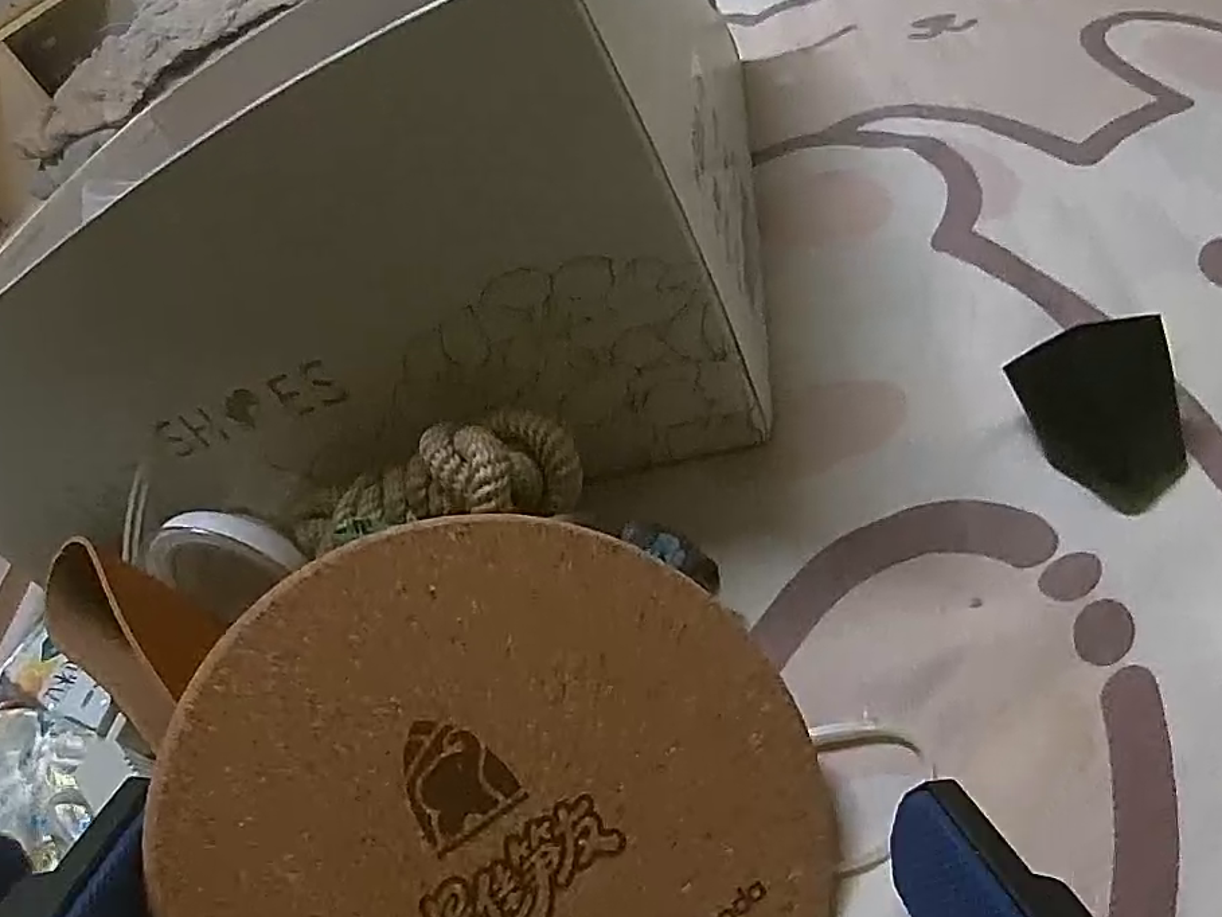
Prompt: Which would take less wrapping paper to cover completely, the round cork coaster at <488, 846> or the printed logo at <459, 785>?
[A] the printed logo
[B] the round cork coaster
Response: A

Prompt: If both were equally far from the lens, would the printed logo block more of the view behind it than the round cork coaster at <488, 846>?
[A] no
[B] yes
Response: A

